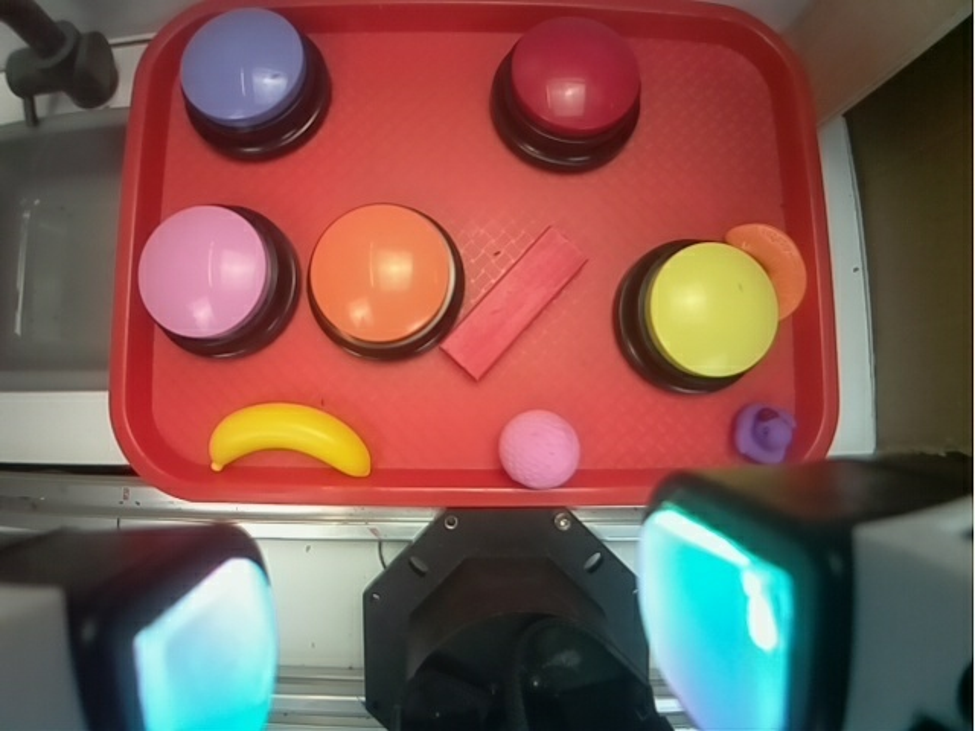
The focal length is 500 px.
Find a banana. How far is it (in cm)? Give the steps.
Position in the image: (290, 437)
Endpoints: (212, 435), (363, 441)
Apparent size = √((363 − 212)² + (441 − 435)²) = 151 px
Physical size ≈ 8.0 cm
Distance = focal length × physical size ÷ apparent size = 500 × 8.0 ÷ 151 = 26.5 cm
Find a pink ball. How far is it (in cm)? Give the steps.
Position in the image: (540, 450)
Endpoints: (498, 449), (579, 449)
Apparent size = 579 − 498 = 81 px
Physical size ≈ 4.2 cm
Distance = focal length × physical size ÷ apparent size = 500 × 4.2 ÷ 81 = 25.9 cm
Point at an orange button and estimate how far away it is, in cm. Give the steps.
Position in the image: (386, 274)
Endpoints: (386, 204), (386, 357)
Apparent size = 357 − 204 = 153 px
Physical size ≈ 8.0 cm
Distance = focal length × physical size ÷ apparent size = 500 × 8.0 ÷ 153 = 26.1 cm
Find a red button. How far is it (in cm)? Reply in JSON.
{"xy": [573, 81], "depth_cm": 26.0}
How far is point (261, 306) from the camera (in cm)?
25.9
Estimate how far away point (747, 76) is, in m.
0.304
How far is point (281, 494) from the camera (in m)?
0.267
